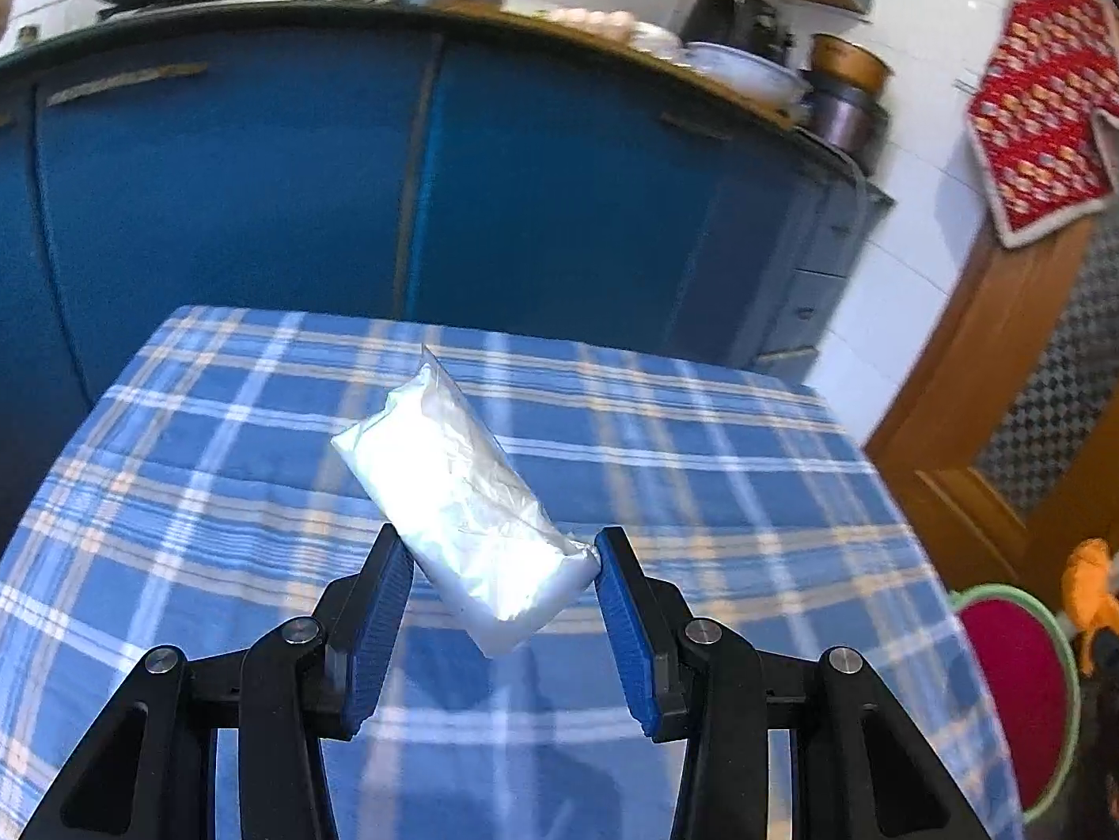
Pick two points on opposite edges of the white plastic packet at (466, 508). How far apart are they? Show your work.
True size ≈ 6.5 cm
Edge pixels: (385, 405), (553, 619)
Apparent size = √((553 − 385)² + (619 − 405)²) = 272 px
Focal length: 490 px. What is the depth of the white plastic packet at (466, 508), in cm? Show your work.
Distance from the camera = focal length × true size ÷ apparent size = 490 × 6.5 ÷ 272 = 11.7 cm
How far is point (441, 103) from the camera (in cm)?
40.2
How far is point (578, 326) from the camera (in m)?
0.698
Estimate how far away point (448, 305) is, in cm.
56.5
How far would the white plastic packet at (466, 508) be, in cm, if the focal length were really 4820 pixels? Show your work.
Distance from the camera = focal length × true size ÷ apparent size = 4820 × 6.5 ÷ 272 = 115.2 cm
